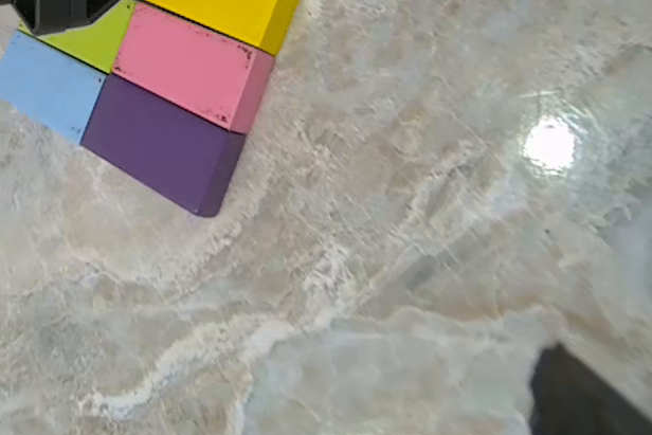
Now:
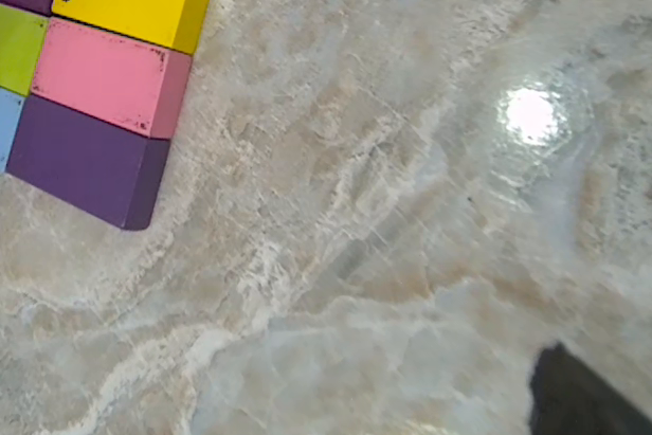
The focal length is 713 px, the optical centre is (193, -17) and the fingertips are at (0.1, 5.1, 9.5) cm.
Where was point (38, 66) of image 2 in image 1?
[121, 47]
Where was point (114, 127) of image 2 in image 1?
[193, 116]
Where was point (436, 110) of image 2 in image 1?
[520, 141]
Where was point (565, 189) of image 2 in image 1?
[646, 234]
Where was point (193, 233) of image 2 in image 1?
[262, 227]
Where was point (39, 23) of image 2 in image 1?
[126, 6]
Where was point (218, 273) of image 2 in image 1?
[284, 268]
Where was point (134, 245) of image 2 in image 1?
[202, 230]
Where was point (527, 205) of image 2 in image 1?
[606, 245]
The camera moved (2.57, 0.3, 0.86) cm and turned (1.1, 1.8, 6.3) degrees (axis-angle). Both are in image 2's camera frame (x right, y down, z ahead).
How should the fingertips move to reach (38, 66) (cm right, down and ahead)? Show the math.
Match in image 1: (121, 47)
Lens distortion: small
With the camera's turn undone = (121, 47) rotated by (-1.1, -1.8, -6.3) degrees = (106, 70)
Disparity in x = 106 - 38 = 68 px
Pixels from centre = 106 - 193 = -87 px
Depth = (focal length × move right - pixels from centre × move ahead) / disparity = (713 × 2.57 - (-87) × 0.86) / 68 = (1832.41 - (-74.82)) / 68 = 1907.23 / 68 = 28.0 cm
Right of the camera ≈ -6.0 cm
Down from the camera ≈ 3.0 cm
Offset = (right, down, depth) - fingertips = (-6.0, 3.0, 28.0) - (0.1, 5.1, 9.5) = (-6.1, -2.1, 18.5) cm
Would closing now pinch that exact spot? no
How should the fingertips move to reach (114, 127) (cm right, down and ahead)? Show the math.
Match in image 1: (193, 116)
Lens distortion: small
With the camera's turn undone = (193, 116) rotated by (-1.1, -1.8, -6.3) degrees = (186, 131)
Disparity in x = 186 - 114 = 72 px
Pixels from centre = 186 - 193 = -7 px
Depth = (focal length × move right - pixels from centre × move ahead) / disparity = (713 × 2.57 - (-7) × 0.86) / 72 = (1832.41 - (-6.02)) / 72 = 1838.43 / 72 = 25.5 cm
Right of the camera ≈ -2.8 cm
Down from the camera ≈ 4.8 cm
Offset = (right, down, depth) - fingertips = (-2.8, 4.8, 25.5) - (0.1, 5.1, 9.5) = (-2.9, -0.3, 16.0) cm
Would closing now pinch that exact spot? no
